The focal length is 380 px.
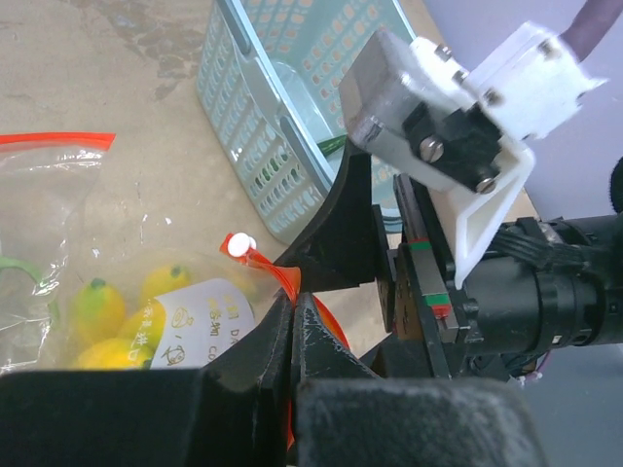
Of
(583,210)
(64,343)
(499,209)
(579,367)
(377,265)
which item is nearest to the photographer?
(499,209)

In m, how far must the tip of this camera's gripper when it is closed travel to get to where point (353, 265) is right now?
0.086

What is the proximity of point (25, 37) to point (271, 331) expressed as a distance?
1.431 ft

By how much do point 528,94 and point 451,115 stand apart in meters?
0.019

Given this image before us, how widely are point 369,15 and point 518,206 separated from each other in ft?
1.543

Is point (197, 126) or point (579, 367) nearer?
point (197, 126)

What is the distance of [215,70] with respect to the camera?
353 millimetres

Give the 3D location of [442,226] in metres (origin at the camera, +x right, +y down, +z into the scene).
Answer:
(0.045, -0.004, 0.135)

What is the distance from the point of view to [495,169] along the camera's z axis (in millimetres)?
105

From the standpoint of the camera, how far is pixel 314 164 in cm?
27.5

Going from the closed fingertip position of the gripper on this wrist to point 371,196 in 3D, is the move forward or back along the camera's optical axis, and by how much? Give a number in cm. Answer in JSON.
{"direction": "forward", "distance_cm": 4.6}

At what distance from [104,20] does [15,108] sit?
14.2 centimetres

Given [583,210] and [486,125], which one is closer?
[486,125]

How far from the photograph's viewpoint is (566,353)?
2.034 ft

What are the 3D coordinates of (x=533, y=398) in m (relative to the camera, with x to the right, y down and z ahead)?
(0.321, 0.238, 0.552)

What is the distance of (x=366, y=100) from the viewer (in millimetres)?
98

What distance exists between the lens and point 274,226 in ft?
1.298

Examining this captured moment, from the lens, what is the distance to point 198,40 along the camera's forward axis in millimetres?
458

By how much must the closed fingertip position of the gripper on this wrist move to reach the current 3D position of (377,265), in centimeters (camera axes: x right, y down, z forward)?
(4.3, -0.9, 7.0)

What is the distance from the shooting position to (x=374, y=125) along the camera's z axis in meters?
0.096

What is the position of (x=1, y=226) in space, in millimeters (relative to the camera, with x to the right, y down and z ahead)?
(-263, -9, 313)

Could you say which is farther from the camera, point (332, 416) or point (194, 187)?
point (194, 187)

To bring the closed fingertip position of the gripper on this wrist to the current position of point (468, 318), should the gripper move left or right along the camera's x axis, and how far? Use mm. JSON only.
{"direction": "right", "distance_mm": 59}

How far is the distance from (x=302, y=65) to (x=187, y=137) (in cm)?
18.3

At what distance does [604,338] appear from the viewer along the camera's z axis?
14.8 cm

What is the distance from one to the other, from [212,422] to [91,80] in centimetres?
44.5

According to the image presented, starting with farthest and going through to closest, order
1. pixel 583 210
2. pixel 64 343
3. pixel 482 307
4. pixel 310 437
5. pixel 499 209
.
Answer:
pixel 583 210
pixel 64 343
pixel 482 307
pixel 499 209
pixel 310 437
